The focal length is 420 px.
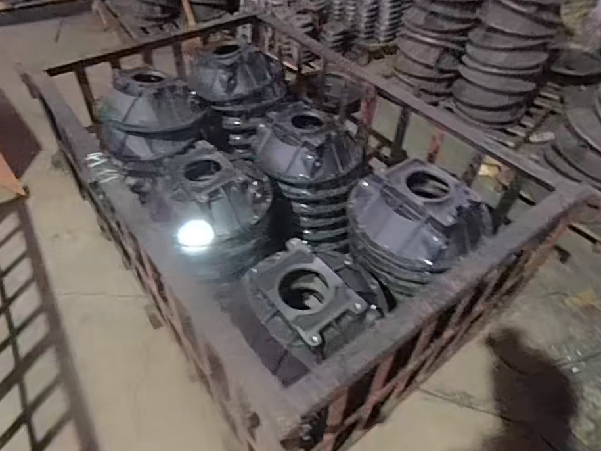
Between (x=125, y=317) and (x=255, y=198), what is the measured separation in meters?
0.677

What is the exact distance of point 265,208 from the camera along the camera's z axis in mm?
1262

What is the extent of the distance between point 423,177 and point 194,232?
0.672 m

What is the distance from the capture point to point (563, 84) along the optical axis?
87.60 inches

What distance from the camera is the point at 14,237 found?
1763mm

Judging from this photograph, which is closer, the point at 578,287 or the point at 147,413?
the point at 147,413

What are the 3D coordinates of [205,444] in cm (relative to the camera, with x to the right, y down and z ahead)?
(-29.5, 67.9, 129.4)

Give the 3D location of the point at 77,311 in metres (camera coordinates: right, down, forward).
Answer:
(-0.840, 0.324, 1.547)

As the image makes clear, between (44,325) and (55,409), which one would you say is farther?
(44,325)

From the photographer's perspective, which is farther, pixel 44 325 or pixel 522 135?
pixel 522 135

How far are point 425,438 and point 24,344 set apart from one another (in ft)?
4.627

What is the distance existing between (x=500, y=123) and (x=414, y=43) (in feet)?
2.009

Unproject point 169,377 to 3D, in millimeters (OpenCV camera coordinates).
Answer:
(-438, 506, 1380)

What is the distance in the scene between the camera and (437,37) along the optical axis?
85.41 inches

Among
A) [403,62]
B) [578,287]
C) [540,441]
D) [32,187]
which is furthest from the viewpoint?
[403,62]

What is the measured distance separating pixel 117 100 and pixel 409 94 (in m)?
1.679

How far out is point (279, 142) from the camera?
54.75 inches

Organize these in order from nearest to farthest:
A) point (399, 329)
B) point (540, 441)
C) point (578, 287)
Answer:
point (399, 329), point (540, 441), point (578, 287)

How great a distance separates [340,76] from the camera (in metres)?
1.691

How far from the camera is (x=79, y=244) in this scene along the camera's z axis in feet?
5.882

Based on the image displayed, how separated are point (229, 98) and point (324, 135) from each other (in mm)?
470

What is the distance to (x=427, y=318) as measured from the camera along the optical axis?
2.798 feet

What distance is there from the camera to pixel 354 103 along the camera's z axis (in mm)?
1716
